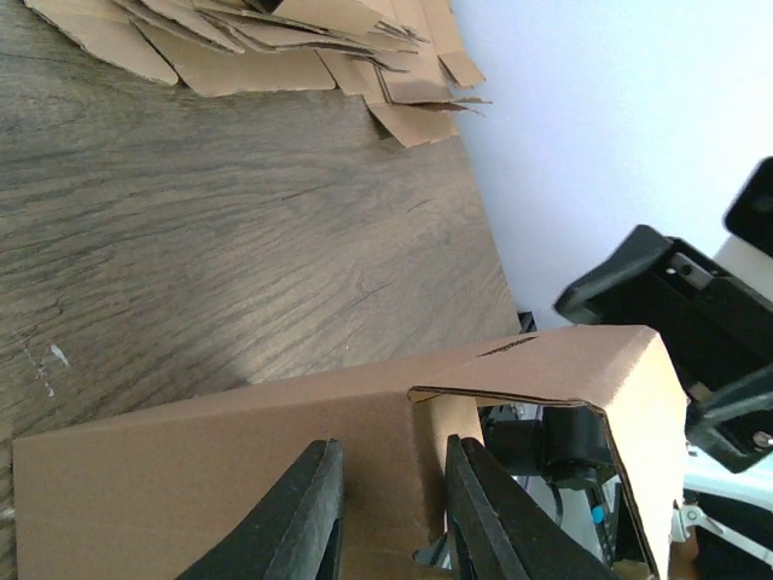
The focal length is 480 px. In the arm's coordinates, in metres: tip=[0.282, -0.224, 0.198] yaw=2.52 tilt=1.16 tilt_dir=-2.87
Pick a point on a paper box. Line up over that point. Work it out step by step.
Paper box: pixel (127, 496)
Where the gripper would land: (391, 466)
Offset right in the image ≈ -0.002 m
Offset up in the image ≈ -0.008 m
Image right, in the arm's axes = (cos(yaw), sin(yaw)) = (cos(2.52), sin(2.52)) = (-0.813, 0.582)
Image up, in the arm's axes = (-sin(yaw), cos(yaw)) = (-0.582, -0.813)
Move = offset right · image right + offset up · image up = -0.002 · (-0.813, 0.582) + (-0.008) · (-0.582, -0.813) = (0.006, 0.005) m
Goal = tip + move = (0.282, -0.224) + (0.006, 0.005) = (0.288, -0.219) m
Distance to move = √(0.006² + 0.005²) = 0.008 m
Lined up before moving (within 0.02 m)? 0.008 < 0.02, so yes
